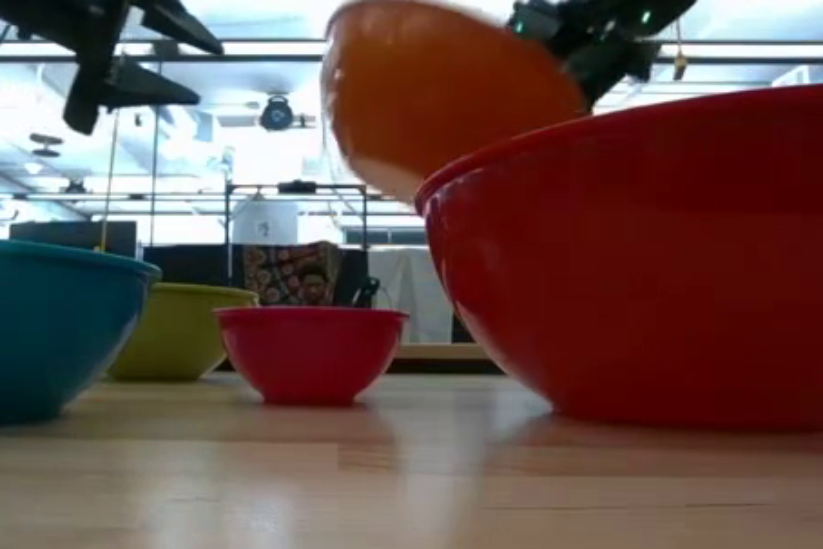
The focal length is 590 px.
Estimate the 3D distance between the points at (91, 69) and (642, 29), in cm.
51.0
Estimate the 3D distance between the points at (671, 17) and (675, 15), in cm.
0.3
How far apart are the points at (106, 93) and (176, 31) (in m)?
0.088
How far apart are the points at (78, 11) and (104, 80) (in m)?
0.063
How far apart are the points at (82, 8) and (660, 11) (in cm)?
50.4
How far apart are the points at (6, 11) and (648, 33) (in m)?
0.565
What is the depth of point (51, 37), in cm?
45.2
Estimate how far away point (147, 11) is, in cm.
43.8
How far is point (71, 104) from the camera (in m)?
0.499
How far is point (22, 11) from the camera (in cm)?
43.2
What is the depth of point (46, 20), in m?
0.439
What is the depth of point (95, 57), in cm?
48.9
